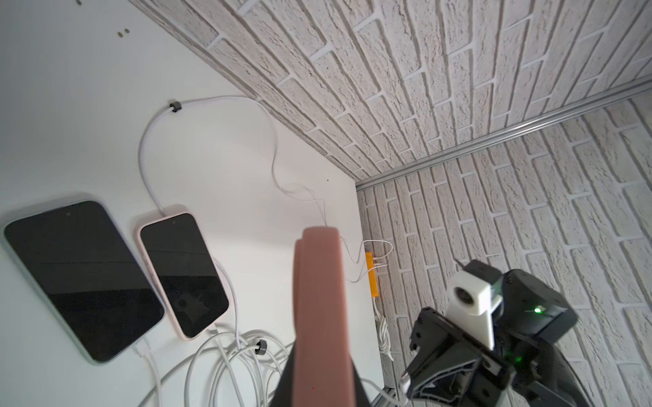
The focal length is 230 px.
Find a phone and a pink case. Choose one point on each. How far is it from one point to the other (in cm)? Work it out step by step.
Phone: pixel (170, 240), depth ≈ 30.0 cm
Pink case: pixel (139, 240), depth ≈ 27.3 cm
Offset across the image ≈ 2.0 cm
Depth offset = 30.0 − 27.3 = 2.7 cm
Distance = √(offset across the image² + depth offset²) = √(2.0² + 2.7²) = 3.4 cm
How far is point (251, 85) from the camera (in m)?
0.49
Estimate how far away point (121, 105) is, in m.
0.30
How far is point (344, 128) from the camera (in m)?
0.64
